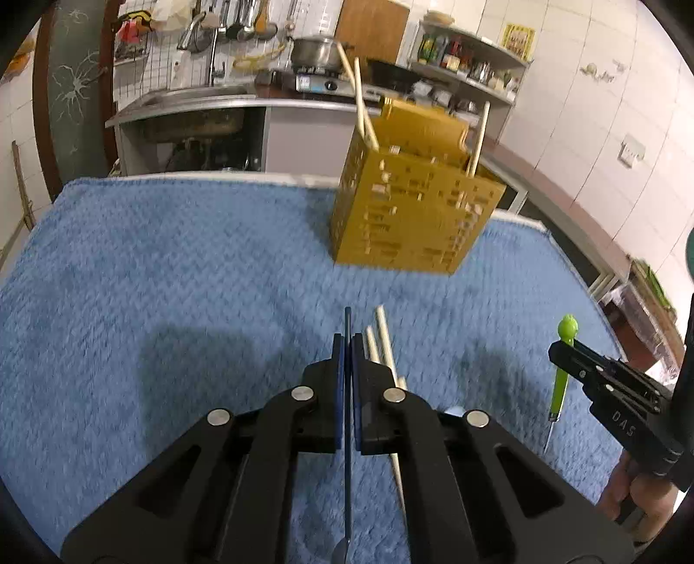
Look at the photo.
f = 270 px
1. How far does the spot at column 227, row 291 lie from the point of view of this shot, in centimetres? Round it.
Roughly 22 cm.
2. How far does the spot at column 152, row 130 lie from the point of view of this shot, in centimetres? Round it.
Roughly 69 cm.
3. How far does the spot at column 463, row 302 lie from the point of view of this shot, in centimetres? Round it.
Roughly 29 cm.
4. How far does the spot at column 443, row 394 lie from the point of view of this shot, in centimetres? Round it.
Roughly 20 cm.
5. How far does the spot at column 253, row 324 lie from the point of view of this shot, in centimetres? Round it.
Roughly 21 cm.
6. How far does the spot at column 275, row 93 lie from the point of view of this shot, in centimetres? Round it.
Roughly 86 cm.
